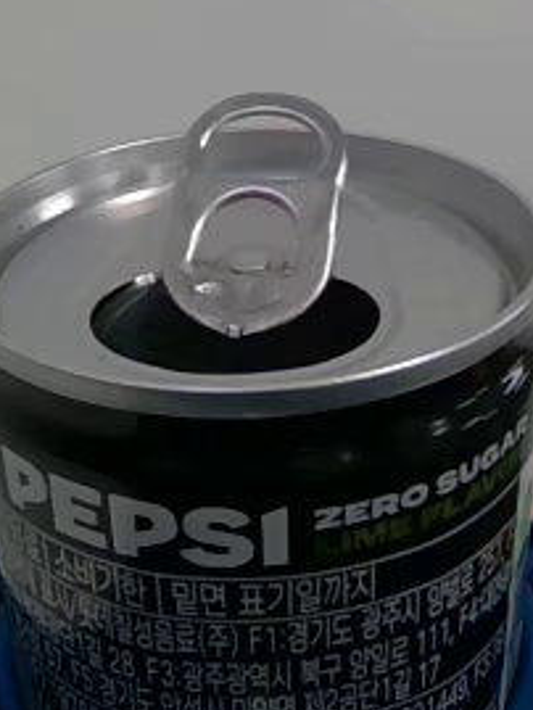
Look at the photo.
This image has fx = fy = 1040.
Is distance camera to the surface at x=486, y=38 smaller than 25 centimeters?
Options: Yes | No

No

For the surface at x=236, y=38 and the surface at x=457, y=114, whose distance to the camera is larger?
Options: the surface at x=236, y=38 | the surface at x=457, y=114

the surface at x=457, y=114

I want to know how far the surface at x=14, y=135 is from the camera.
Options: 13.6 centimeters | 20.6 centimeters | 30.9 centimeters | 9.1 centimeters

30.9 centimeters

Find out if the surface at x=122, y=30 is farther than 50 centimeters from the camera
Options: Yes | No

No

